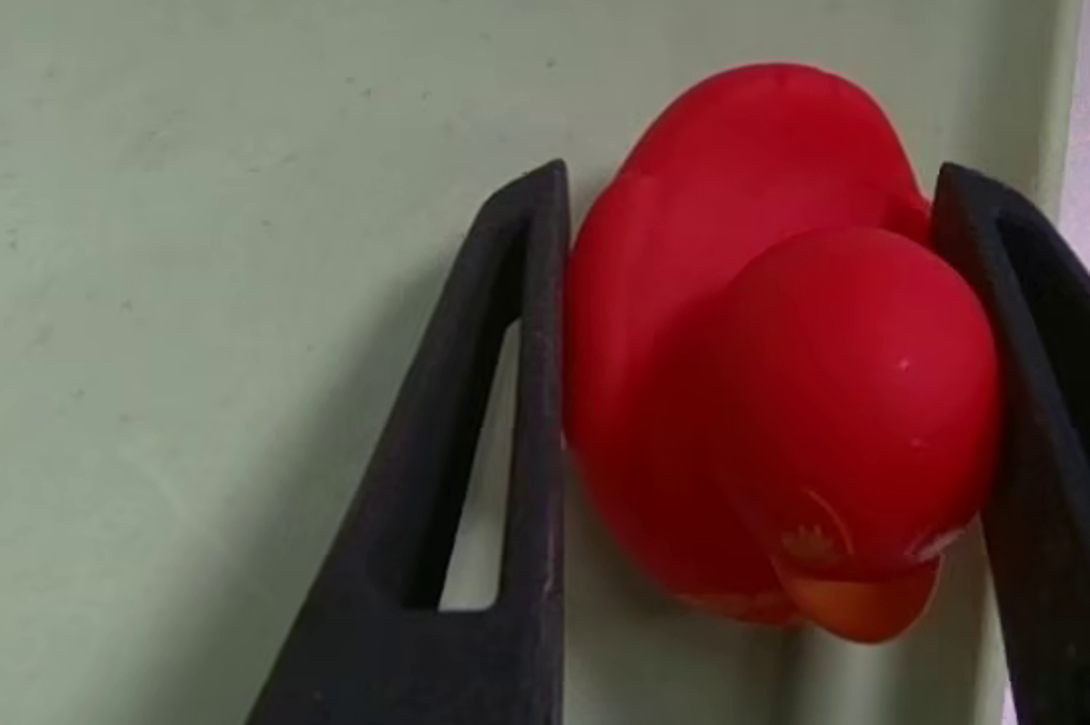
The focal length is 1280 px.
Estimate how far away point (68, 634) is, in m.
0.12
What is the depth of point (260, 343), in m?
0.13
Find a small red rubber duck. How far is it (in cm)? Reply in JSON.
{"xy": [773, 371], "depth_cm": 9.4}
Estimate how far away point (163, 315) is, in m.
0.13
